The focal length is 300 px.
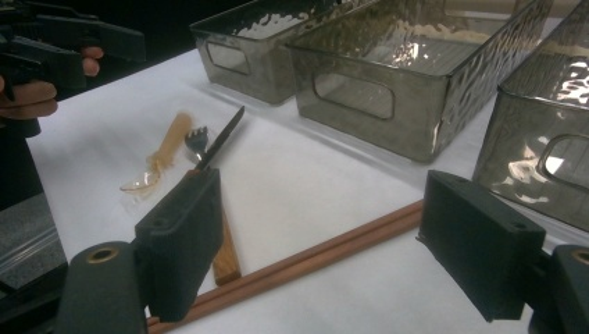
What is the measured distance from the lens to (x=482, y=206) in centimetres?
7.4

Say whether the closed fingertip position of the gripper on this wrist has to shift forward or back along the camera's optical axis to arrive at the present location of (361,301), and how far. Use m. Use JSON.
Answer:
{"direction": "forward", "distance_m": 0.057}

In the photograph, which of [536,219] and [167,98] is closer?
[536,219]

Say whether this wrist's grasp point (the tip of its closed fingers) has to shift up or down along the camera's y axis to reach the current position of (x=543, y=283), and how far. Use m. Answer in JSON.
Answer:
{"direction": "down", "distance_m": 0.017}

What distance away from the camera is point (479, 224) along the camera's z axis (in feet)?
0.240

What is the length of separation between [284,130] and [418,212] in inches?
6.23

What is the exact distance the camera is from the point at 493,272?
0.069 metres

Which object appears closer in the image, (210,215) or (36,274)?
(210,215)

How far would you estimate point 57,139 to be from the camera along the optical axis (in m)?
0.365

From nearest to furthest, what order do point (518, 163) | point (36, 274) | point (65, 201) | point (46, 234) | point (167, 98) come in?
point (518, 163) → point (65, 201) → point (167, 98) → point (36, 274) → point (46, 234)

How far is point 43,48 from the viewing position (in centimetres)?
19.6

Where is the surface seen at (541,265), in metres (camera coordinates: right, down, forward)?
(0.054, 0.021, 0.065)

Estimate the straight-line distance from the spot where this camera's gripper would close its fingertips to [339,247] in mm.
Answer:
96

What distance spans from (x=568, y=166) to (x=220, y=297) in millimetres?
212

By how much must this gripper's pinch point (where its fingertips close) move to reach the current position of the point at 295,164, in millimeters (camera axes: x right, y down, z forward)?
(-8, -8, 154)

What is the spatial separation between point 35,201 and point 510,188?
5.310 ft

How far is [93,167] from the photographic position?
31.1cm

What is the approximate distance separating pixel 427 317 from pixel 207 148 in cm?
22.4

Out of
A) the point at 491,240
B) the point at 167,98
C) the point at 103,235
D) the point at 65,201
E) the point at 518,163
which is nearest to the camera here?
the point at 491,240

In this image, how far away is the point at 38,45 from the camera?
19.7cm

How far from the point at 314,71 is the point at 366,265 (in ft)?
0.556

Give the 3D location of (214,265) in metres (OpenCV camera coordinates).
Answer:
(-0.050, 0.062, 0.190)

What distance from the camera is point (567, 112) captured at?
0.493 ft

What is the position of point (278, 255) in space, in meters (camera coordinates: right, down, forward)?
(-0.010, 0.058, 0.200)

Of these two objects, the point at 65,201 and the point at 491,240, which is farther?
the point at 65,201

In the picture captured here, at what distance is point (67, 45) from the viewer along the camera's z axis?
0.259 metres

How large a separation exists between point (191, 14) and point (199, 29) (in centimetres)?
26.5
